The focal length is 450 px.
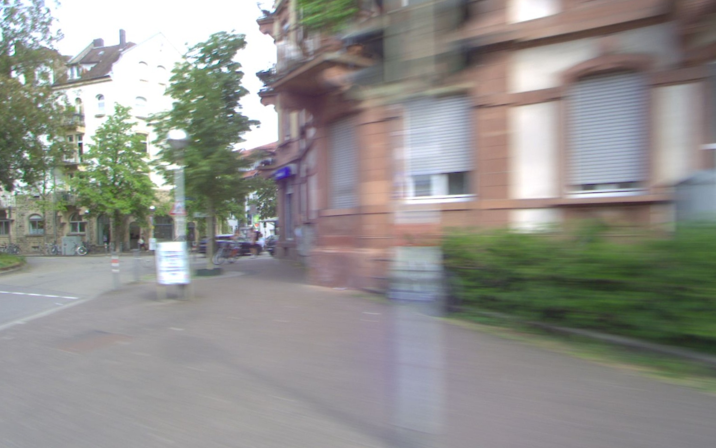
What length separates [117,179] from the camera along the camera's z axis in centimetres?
3548

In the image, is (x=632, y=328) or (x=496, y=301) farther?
(x=496, y=301)

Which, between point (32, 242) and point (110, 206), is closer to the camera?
point (110, 206)

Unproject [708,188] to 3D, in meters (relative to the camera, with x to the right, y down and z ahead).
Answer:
(4.12, -0.40, 5.58)

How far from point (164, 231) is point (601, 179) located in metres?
48.5

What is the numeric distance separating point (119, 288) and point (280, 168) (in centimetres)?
1083

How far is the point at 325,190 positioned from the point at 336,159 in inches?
29.3

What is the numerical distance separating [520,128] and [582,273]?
395 cm

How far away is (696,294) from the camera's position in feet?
14.8

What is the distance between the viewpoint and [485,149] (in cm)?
859

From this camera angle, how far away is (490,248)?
688cm

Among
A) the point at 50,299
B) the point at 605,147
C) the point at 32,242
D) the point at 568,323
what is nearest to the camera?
the point at 568,323

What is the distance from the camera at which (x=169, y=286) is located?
11829 millimetres

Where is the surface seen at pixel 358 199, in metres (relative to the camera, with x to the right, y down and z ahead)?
(0.00, -0.51, 9.81)

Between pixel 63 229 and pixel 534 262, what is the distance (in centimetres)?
4862

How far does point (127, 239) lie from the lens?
4189 cm

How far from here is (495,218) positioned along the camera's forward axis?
8.50 metres

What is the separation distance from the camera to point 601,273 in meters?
5.28

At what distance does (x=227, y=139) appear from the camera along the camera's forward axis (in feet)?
48.8

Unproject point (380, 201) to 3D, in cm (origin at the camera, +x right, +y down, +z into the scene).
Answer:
(46, -45, 947)

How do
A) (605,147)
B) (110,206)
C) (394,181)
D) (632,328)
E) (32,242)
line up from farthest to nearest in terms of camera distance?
(32,242)
(110,206)
(394,181)
(605,147)
(632,328)

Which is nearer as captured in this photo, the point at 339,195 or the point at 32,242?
the point at 339,195

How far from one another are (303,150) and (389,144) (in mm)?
11545
